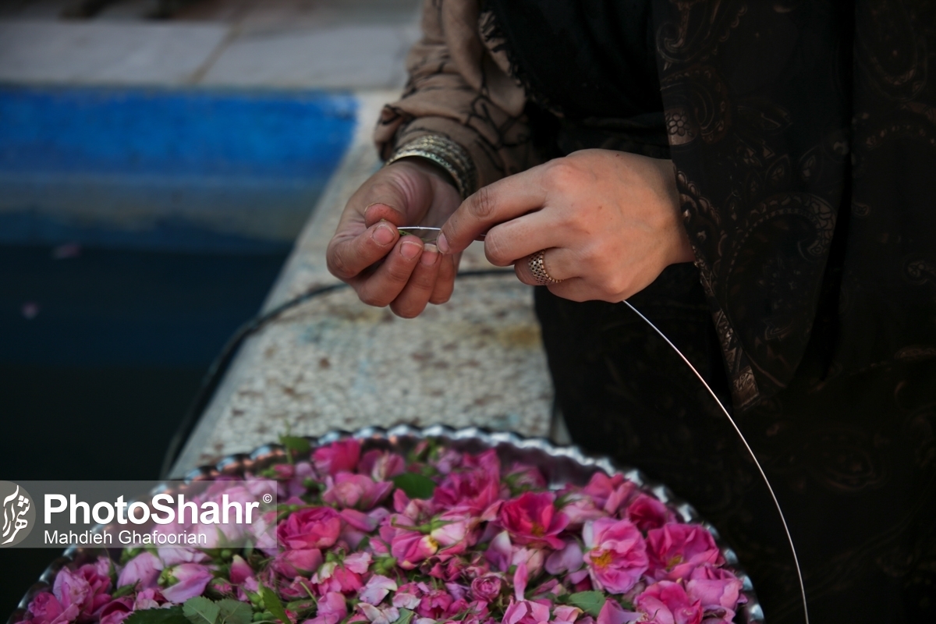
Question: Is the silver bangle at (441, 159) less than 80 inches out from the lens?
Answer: yes

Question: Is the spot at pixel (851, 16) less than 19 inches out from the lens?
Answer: no

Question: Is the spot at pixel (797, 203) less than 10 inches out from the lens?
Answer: no

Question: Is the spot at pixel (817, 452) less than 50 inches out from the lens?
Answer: yes

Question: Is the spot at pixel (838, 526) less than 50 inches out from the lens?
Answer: yes

